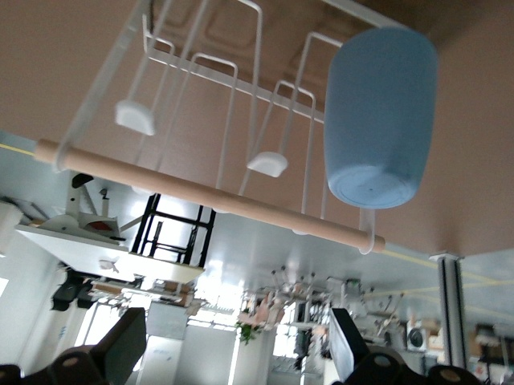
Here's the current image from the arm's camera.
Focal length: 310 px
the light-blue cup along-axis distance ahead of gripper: 0.028 m.
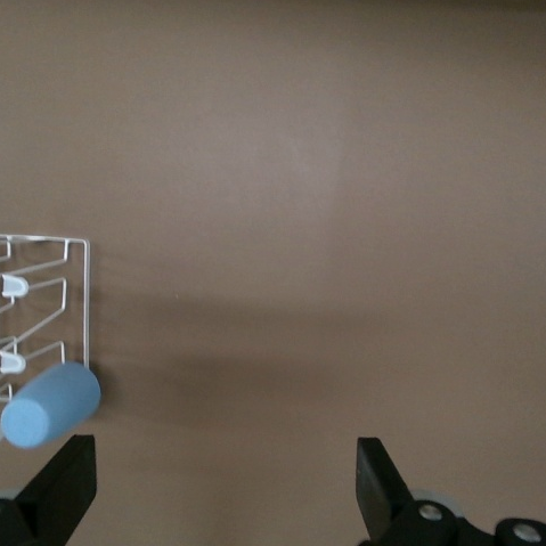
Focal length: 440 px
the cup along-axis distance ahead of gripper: 0.305 m.
